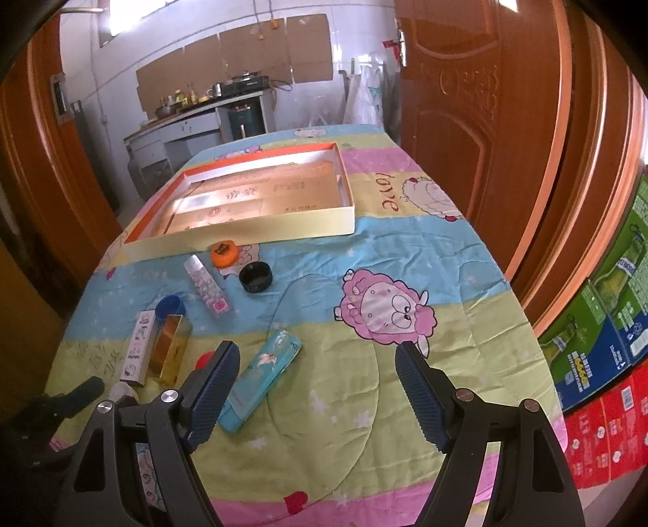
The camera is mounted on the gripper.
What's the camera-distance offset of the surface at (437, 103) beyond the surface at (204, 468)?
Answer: 492 mm
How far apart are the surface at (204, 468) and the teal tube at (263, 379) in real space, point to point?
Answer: 80 mm
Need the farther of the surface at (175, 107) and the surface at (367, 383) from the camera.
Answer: the surface at (175, 107)
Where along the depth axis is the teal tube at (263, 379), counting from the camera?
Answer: 153 mm
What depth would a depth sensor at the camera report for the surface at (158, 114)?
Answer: 1334 mm
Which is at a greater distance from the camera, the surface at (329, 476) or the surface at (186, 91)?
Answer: the surface at (186, 91)
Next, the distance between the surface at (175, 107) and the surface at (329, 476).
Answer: 2141 mm
